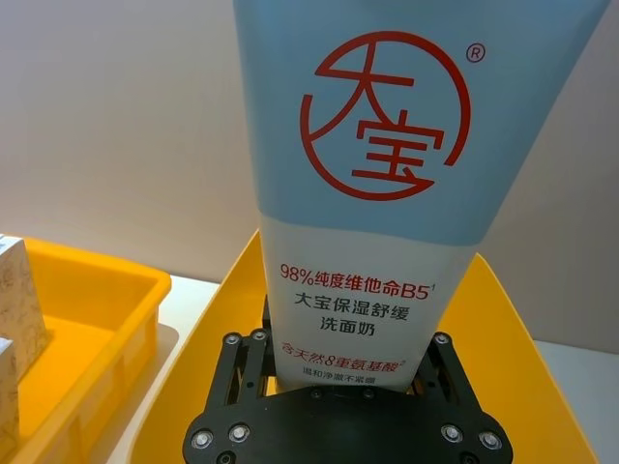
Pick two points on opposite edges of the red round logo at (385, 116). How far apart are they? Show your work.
Physical size ≈ 3.1 cm
Endpoints: (301, 116), (470, 116)
Apparent size = 470 - 301 = 169 px
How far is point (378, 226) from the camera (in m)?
0.086
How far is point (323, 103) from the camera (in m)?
0.071
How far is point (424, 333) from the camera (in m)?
0.109
